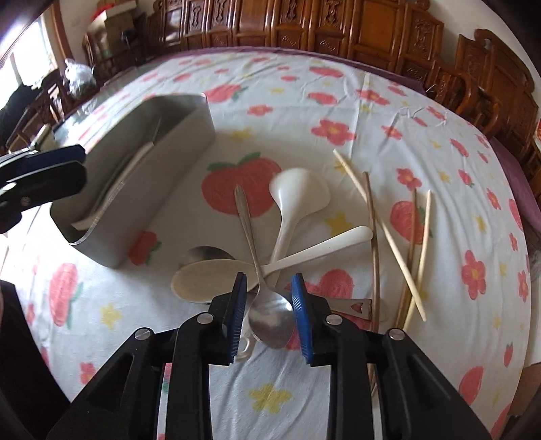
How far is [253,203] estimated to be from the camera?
0.604 ft

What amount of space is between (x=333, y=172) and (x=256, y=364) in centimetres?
18.6

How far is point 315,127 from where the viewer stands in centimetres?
24.0

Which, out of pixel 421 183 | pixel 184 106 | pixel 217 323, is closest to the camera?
pixel 217 323

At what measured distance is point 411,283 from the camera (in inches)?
5.34

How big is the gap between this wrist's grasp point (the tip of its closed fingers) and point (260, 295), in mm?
17

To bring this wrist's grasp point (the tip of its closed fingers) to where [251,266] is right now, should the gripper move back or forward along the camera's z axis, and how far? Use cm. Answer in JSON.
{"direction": "forward", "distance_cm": 2.5}

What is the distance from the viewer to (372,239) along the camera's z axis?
162 mm

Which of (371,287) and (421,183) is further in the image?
(421,183)

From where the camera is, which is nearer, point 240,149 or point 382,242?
point 382,242

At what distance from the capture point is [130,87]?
415 millimetres

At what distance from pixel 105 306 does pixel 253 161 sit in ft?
0.683

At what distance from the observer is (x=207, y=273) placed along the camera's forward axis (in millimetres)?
143

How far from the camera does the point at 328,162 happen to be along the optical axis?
20.7 cm

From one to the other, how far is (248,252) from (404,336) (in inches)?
4.92

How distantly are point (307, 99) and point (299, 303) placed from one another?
1.003 ft

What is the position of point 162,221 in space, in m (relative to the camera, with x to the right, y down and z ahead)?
(-0.100, -0.006, 0.178)

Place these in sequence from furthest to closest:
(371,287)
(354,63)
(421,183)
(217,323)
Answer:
1. (354,63)
2. (421,183)
3. (371,287)
4. (217,323)

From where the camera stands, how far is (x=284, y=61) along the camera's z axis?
39.5 cm

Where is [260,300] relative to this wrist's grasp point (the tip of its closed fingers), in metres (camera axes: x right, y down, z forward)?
(-0.007, 0.013, 0.008)

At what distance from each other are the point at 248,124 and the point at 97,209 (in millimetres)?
220

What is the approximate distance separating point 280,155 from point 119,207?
16.5 centimetres

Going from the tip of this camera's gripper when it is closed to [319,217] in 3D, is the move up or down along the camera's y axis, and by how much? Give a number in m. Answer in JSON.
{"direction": "up", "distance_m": 0.046}

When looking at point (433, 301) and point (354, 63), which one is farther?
point (354, 63)

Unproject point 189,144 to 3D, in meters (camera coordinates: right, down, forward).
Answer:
(-0.082, -0.086, 0.191)

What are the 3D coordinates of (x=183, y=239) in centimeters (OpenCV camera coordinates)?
(-7.4, 1.0, 16.9)

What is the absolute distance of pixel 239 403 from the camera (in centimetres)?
10.6
